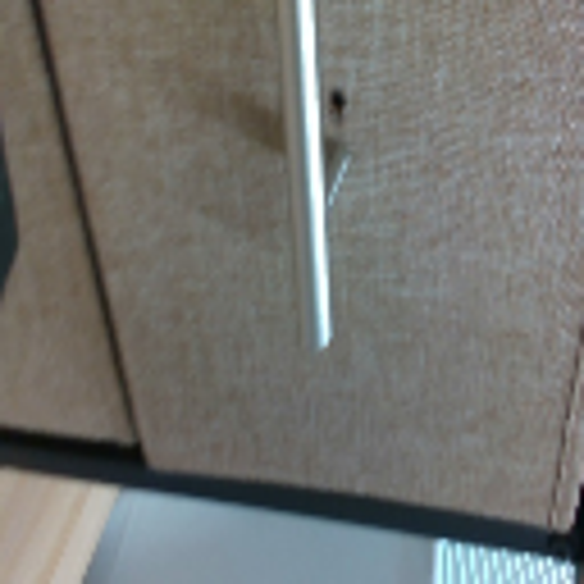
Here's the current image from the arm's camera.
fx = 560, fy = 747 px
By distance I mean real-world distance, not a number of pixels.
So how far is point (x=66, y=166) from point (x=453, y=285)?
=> 0.155 m
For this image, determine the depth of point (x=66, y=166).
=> 0.227 m
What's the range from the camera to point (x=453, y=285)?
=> 0.209 m
